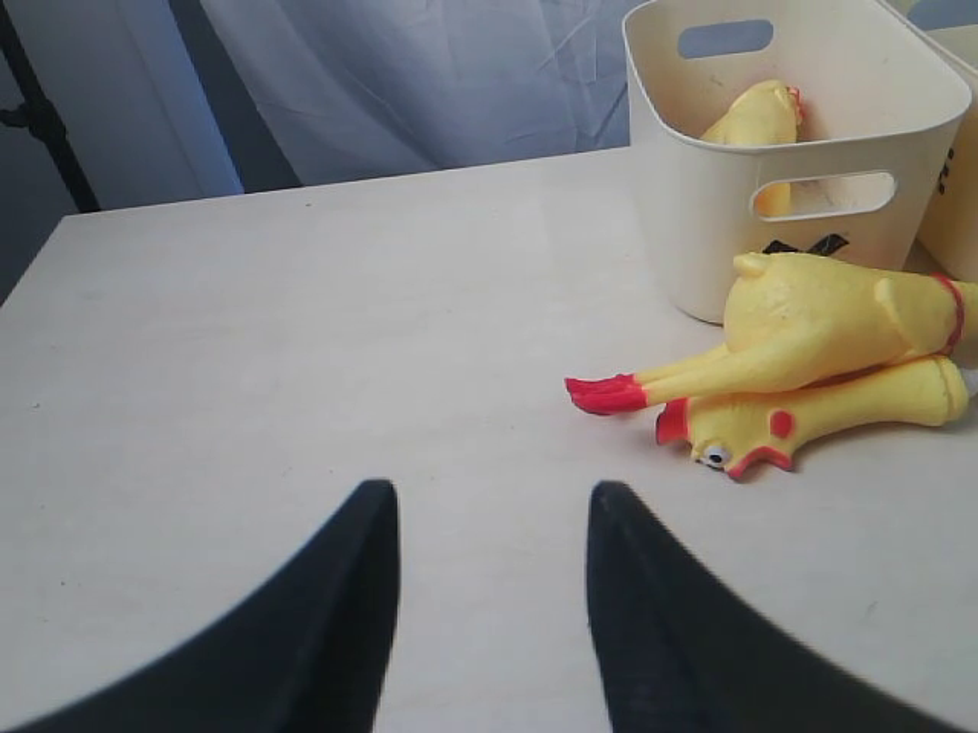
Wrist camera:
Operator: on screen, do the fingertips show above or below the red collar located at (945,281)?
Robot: Below.
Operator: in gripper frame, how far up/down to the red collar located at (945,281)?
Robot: 5.4 cm down.
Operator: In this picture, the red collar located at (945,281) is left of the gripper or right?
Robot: Right!
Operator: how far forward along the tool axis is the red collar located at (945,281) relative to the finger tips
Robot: Roughly 31.7 cm.
